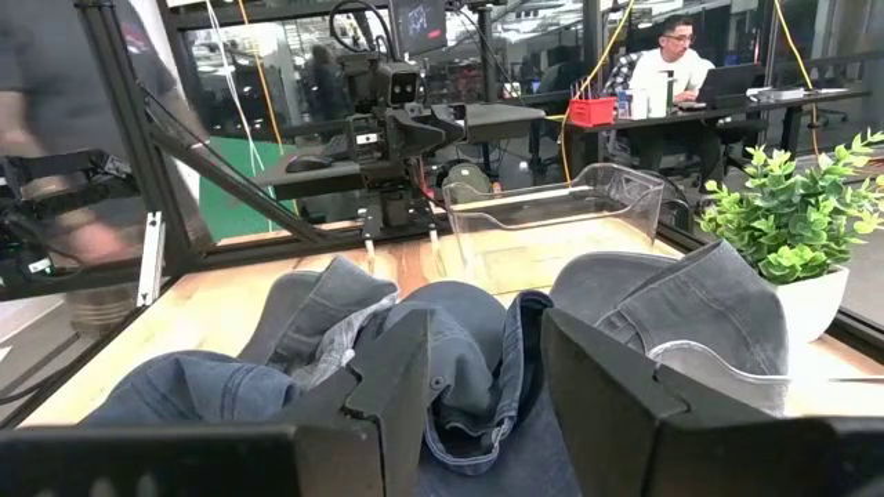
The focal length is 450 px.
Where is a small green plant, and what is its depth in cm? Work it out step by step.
Location: (793, 221)
Edges: (788, 153), (806, 277)
Size in pixels = sqrt((806 - 788)**2 + (277 - 153)**2) = 125 px
Real size ~ 9.9 cm
Distance = focal length * real size / size in pixels = 450 * 9.9 / 125 = 35.6 cm
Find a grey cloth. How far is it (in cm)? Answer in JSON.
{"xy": [655, 298], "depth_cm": 37.1}
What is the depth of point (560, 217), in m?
0.61
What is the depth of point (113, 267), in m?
0.75
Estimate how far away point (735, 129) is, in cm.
265.0
